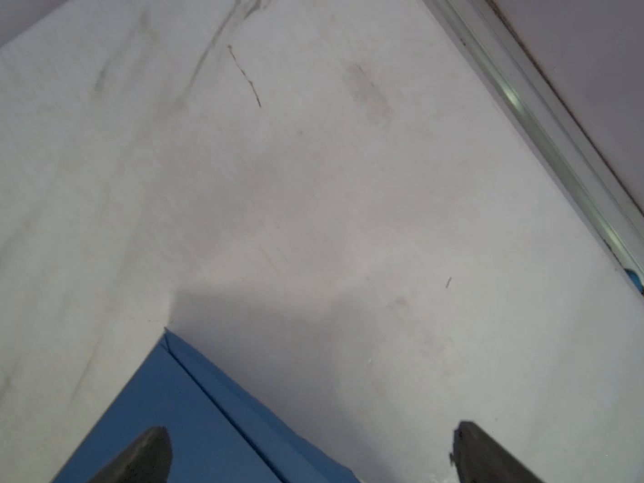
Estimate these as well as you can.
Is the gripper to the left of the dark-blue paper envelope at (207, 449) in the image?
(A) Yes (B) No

(B)

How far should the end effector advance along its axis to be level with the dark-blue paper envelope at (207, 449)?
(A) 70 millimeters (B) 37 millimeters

(B)

